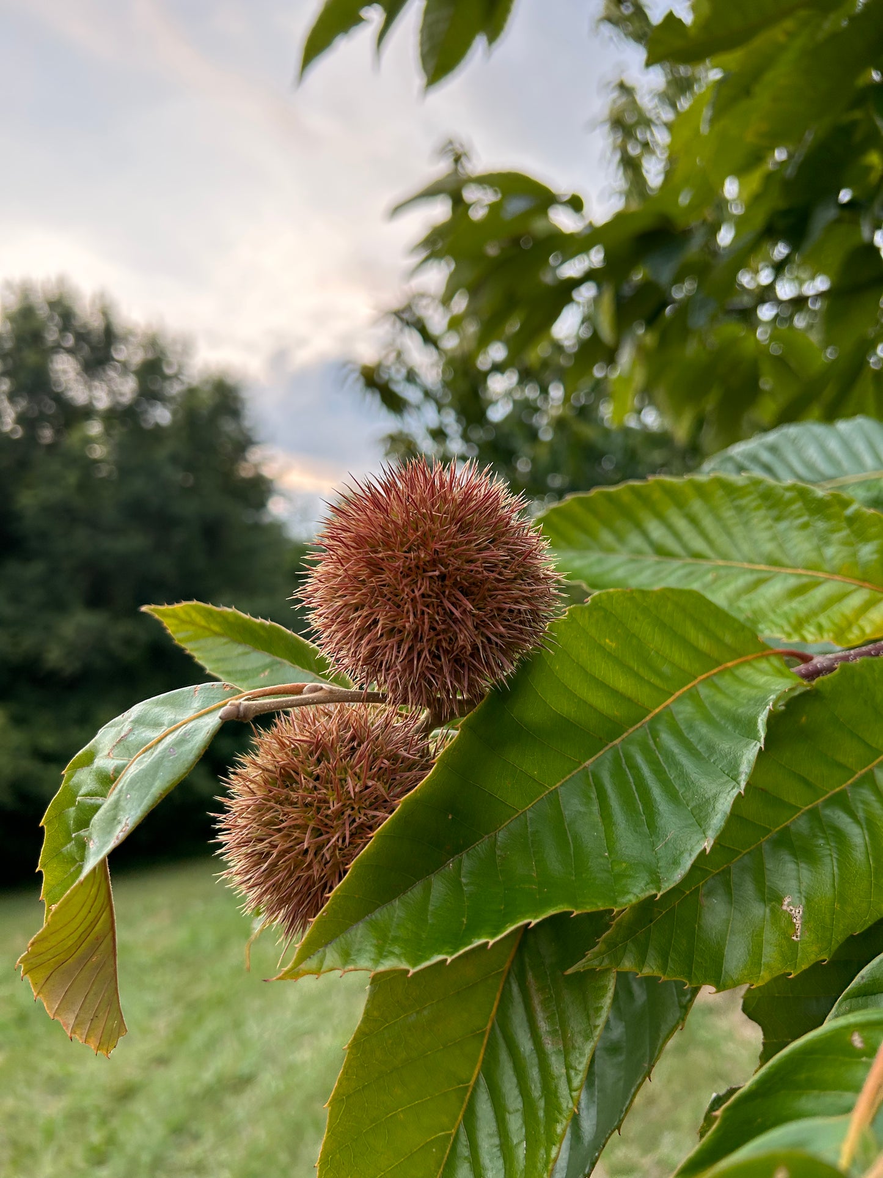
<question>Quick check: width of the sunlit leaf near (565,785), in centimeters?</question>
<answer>Somewhere near 6.1 cm.</answer>
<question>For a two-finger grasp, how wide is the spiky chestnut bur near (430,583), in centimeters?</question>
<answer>Best guess: 6.2 cm.</answer>
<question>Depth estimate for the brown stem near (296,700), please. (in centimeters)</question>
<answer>It's about 21.0 cm away.</answer>
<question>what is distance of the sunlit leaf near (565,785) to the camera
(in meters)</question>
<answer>That's 0.216 m.</answer>
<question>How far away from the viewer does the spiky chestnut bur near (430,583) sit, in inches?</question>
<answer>Looks like 8.5 in.</answer>
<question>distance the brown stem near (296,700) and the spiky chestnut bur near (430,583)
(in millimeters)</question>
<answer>About 43 mm apart.</answer>
